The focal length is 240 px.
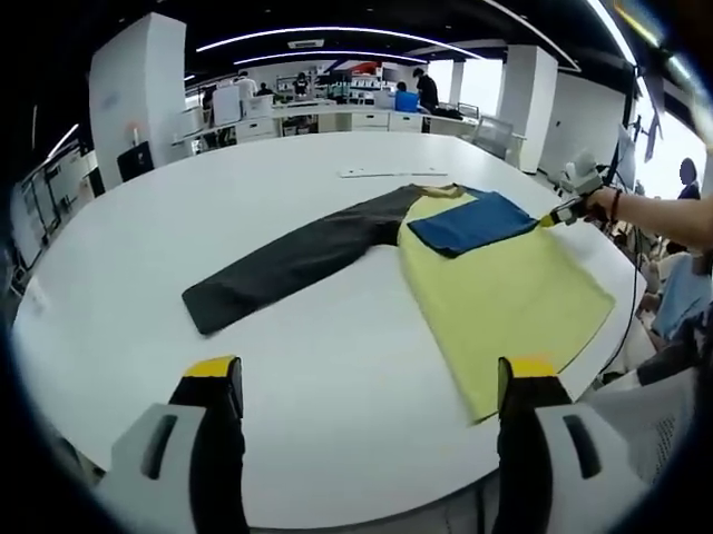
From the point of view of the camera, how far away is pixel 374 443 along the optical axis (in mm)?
143

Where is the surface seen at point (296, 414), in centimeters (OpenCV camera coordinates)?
(-5.7, 12.5, 15.6)

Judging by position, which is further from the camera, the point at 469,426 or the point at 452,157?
the point at 452,157

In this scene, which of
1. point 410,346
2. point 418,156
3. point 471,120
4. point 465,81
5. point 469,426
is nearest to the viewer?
point 469,426

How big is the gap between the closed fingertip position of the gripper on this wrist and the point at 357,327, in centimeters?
10.4

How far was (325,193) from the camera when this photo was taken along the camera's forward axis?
1.481ft

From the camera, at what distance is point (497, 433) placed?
5.54 inches

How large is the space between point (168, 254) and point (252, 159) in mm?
489

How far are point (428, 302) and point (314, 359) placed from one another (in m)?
0.136

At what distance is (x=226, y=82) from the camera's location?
145.3cm

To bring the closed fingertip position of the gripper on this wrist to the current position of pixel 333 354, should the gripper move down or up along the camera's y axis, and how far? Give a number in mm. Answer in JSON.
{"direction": "down", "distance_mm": 35}

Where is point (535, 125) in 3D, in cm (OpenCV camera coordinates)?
(313.5, -254.3, 297.5)

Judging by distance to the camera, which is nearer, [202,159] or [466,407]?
[466,407]

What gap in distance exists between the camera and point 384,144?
800mm

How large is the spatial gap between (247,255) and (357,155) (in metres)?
0.504

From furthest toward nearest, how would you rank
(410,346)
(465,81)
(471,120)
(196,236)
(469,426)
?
(465,81), (471,120), (196,236), (410,346), (469,426)

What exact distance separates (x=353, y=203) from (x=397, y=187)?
0.122 metres

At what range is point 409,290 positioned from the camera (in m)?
0.267

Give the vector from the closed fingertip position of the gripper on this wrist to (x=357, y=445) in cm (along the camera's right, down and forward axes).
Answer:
(-0.5, 9.2, 1.6)

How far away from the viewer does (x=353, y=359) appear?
0.657 feet

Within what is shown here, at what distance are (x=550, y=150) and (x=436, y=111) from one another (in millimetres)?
3340

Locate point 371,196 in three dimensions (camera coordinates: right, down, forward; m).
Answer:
(0.009, -0.126, 0.445)

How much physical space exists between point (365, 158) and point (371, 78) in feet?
19.438

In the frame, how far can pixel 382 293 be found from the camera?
263 mm

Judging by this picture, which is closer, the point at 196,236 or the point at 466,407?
the point at 466,407

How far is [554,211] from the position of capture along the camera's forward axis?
35.6cm

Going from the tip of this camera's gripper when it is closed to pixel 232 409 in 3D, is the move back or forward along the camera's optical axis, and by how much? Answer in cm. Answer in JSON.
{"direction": "back", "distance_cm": 5.7}
